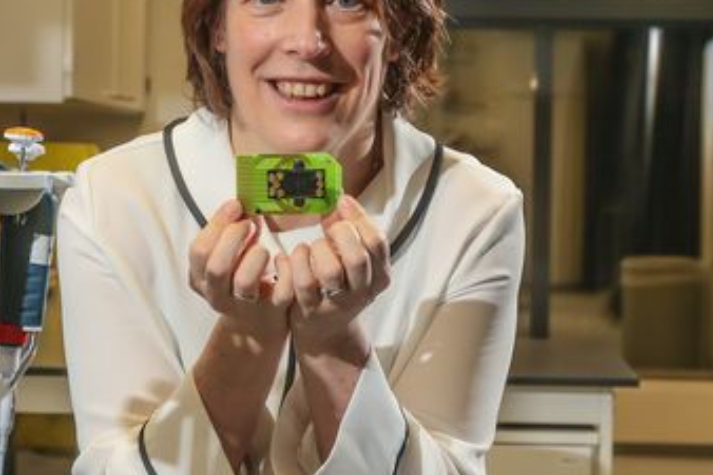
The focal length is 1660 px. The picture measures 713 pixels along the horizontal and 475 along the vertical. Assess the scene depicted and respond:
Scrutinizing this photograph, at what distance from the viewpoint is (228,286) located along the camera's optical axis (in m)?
1.19

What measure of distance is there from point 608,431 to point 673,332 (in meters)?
3.14

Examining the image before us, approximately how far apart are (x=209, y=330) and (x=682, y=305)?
5139 mm

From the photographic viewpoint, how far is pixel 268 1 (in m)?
1.46

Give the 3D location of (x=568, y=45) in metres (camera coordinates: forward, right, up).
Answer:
(6.33, 0.81, 0.73)

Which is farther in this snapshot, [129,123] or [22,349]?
[129,123]

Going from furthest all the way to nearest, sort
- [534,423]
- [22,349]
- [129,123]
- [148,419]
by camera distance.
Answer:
[129,123] > [534,423] > [148,419] > [22,349]

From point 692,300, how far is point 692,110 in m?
0.73

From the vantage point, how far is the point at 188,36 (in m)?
1.56

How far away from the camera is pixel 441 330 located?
58.4 inches

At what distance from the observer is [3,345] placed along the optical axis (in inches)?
42.6

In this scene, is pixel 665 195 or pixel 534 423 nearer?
pixel 534 423

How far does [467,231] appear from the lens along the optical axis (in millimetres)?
1522

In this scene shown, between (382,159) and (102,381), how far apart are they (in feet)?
1.12

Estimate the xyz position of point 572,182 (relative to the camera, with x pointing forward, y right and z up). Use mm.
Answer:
(6448, 838, 212)

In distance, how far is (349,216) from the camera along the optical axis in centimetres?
121

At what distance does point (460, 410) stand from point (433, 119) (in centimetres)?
511

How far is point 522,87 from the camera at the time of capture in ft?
20.7

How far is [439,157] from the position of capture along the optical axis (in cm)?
158

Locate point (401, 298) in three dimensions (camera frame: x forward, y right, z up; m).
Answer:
(1.51, 0.04, -0.06)

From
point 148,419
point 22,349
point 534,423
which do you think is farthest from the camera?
point 534,423

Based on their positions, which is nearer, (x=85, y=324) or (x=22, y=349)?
(x=22, y=349)

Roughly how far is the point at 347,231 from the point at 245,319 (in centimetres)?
11
